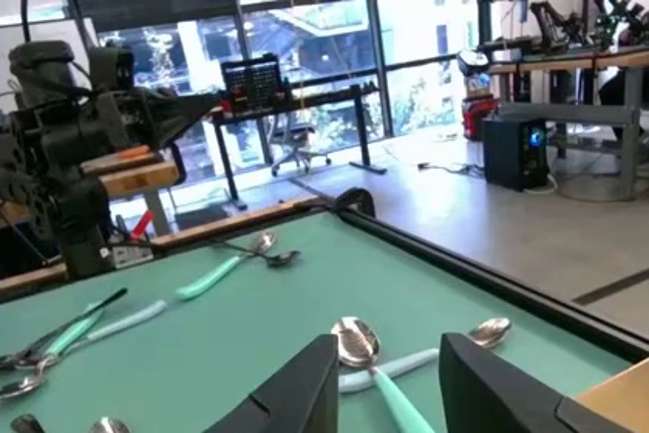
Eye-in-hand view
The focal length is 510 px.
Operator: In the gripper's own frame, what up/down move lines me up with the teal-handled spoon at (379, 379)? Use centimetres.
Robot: Down: 13.3 centimetres.
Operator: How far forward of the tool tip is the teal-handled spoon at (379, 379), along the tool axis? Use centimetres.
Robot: 20.8 centimetres.
